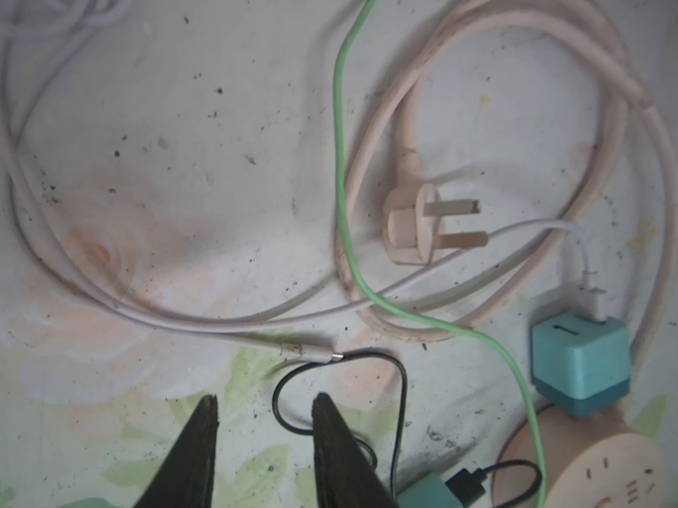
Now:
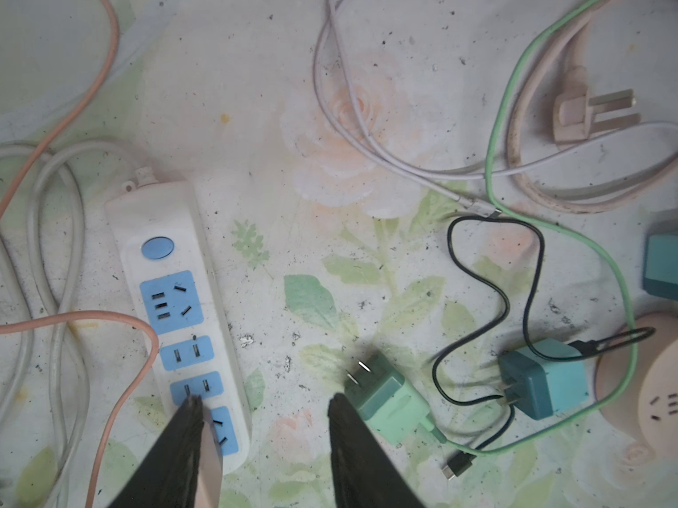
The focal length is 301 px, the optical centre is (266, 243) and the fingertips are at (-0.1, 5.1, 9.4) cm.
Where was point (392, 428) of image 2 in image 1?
out of view
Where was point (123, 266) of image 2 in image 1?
out of view
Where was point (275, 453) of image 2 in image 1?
out of view
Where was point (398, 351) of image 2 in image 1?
out of view
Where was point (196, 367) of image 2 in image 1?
out of view
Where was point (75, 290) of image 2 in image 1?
out of view
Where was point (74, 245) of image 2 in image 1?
out of view
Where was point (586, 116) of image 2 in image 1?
[421, 236]
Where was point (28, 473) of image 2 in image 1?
out of view
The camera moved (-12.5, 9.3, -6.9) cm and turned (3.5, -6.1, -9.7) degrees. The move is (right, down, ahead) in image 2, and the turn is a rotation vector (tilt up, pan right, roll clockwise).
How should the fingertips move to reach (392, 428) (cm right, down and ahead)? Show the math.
Match in image 1: out of view, so can't triangulate
Estimated depth ≈ 21.4 cm
Right of the camera ≈ 8.9 cm
Down from the camera ≈ 12.3 cm
From the fingertips = (right, down, depth) - fingertips = (8.9, 12.3, 21.4) - (-0.1, 5.1, 9.4) = (9.0, 7.2, 12.0) cm
Would closing now pinch that exact spot? no
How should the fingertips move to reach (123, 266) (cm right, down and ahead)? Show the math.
Match in image 1: out of view, so can't triangulate
Estimated depth ≈ 18.8 cm
Right of the camera = (x - centre x) * depth / focal length = (123 - 266) * 18.8 / 301 = -8.9 cm
Down from the camera = (y - centre y) * depth / focal length = (266 - 243) * 18.8 / 301 = 1.4 cm
From the fingertips = (right, down, depth) - fingertips = (-8.9, 1.4, 18.8) - (-0.1, 5.1, 9.4) = (-8.8, -3.7, 9.4) cm
Would closing now pinch that exact spot? no
